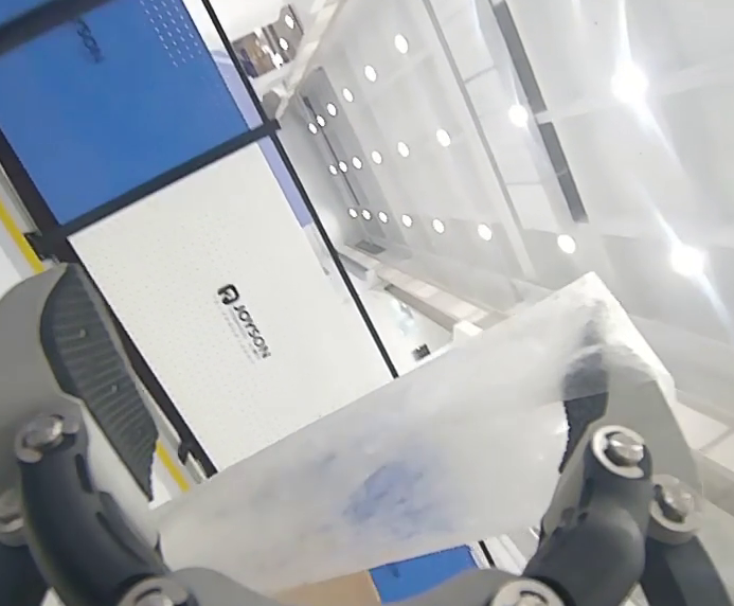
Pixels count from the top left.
Tell me the distance from the viewpoint to pixel (318, 271). [feet] Return JSON. -> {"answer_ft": 7.9}
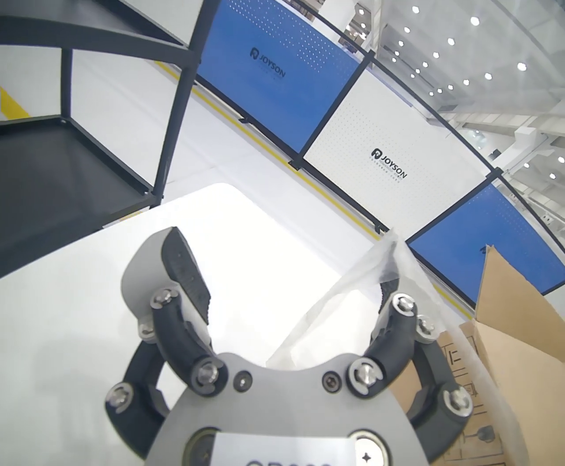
Tell me the distance from the viewpoint to the table near (65, 300). [feet] Return JSON. -> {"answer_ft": 0.6}
